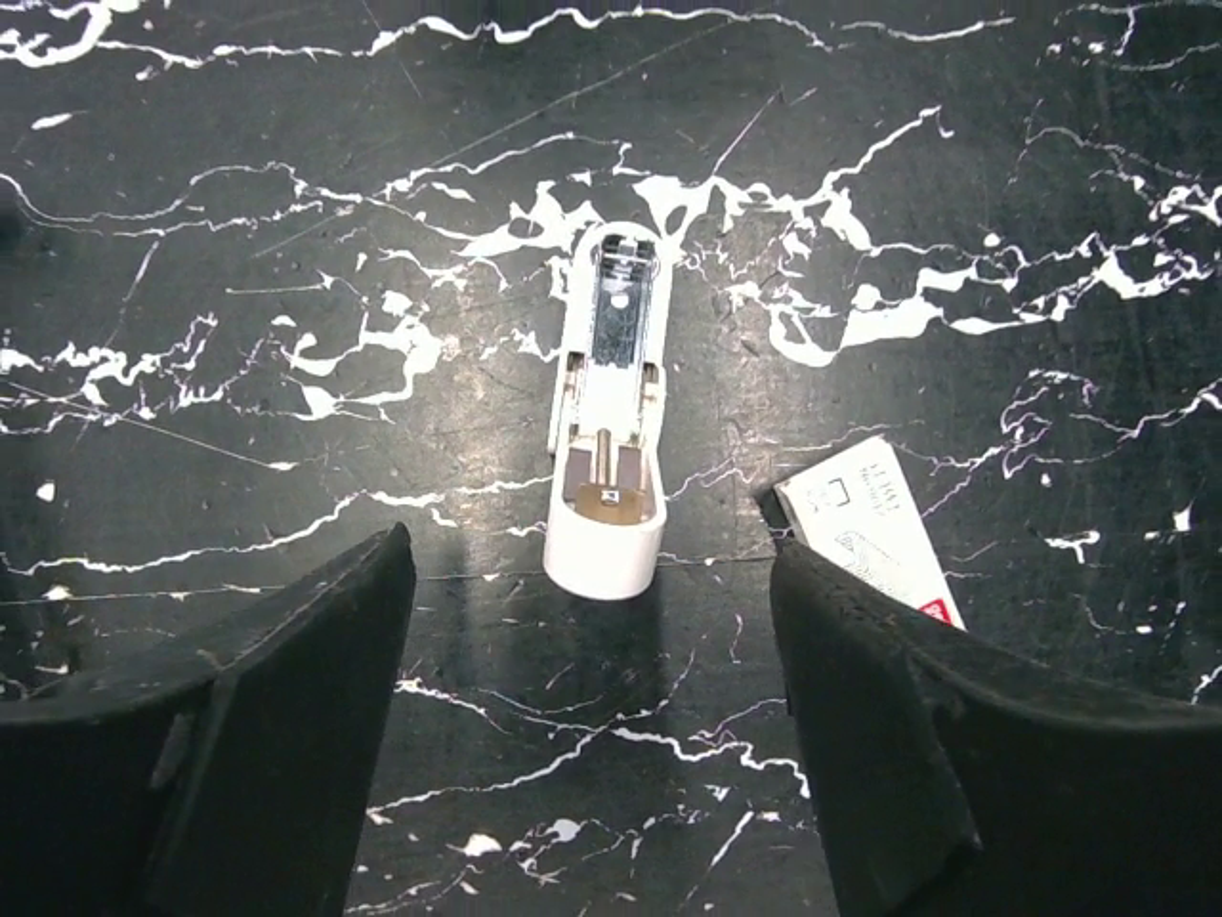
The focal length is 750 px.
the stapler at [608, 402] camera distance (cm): 18.6
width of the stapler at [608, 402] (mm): 28
